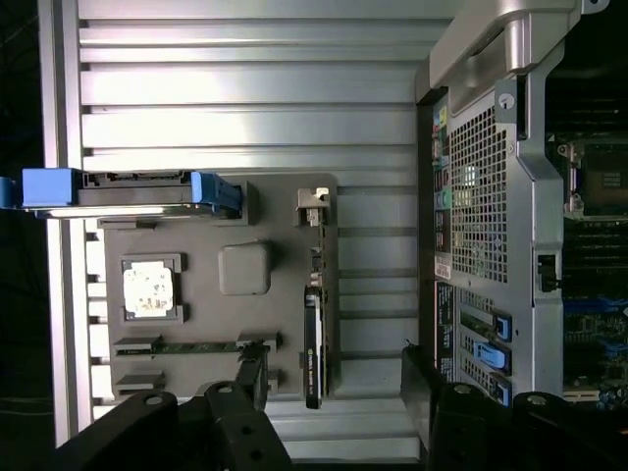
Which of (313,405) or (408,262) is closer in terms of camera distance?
(313,405)

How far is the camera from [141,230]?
35.6cm

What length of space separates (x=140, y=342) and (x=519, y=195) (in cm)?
31.9

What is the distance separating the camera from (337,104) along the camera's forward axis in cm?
36.4

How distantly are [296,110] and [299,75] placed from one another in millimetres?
33

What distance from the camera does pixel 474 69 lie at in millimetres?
301

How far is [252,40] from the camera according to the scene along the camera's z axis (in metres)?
0.360

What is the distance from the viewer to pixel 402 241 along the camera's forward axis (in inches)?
14.50

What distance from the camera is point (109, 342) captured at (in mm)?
361

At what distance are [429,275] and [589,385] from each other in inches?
7.24

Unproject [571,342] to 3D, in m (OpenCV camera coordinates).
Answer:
(0.243, 0.096, 0.359)

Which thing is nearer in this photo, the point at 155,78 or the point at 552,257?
the point at 552,257

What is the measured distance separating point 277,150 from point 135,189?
177mm

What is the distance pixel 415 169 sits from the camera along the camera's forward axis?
0.365m

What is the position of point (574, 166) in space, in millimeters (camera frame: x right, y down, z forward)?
(237, -67, 346)

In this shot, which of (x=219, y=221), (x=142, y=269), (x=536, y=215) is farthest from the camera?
(x=142, y=269)

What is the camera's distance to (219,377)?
14.29 inches

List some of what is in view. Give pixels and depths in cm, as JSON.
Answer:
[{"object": "holder", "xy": [285, 210], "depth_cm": 36.2}, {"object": "processor chip", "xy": [149, 290], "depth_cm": 34.4}, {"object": "memory stick", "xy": [192, 346], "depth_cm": 34.9}, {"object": "gpu", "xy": [311, 344], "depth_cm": 29.0}]
